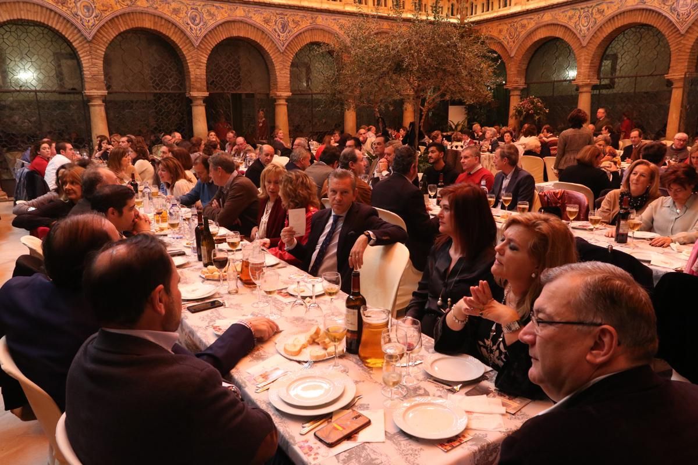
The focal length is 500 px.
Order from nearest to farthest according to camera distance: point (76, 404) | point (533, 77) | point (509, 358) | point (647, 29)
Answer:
point (76, 404)
point (509, 358)
point (647, 29)
point (533, 77)

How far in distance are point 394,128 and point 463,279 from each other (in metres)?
14.1

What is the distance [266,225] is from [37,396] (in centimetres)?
255

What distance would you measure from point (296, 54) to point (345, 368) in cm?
1305

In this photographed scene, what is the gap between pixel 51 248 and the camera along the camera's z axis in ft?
6.45

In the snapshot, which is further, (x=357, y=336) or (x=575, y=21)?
(x=575, y=21)

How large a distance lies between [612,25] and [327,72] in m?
7.36

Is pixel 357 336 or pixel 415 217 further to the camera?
pixel 415 217

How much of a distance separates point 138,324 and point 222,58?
1268 centimetres

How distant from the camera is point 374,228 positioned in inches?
133

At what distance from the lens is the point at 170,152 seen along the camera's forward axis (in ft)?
22.2

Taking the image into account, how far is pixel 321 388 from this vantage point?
67.8 inches

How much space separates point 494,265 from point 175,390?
4.32 ft

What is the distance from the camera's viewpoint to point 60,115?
11141 millimetres

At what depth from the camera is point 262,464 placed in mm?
1487

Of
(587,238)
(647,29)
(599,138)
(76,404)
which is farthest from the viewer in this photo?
(647,29)

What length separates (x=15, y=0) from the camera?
32.4 feet

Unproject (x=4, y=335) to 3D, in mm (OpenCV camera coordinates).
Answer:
(-1387, 416, 2021)

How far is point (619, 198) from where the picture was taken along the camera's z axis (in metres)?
4.38

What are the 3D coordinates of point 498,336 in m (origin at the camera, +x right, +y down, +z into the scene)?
(0.61, 0.43, 2.06)

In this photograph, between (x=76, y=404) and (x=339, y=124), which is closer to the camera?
(x=76, y=404)

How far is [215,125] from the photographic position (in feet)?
43.1

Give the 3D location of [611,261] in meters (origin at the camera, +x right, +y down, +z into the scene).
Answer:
(1.30, 0.14, 2.50)
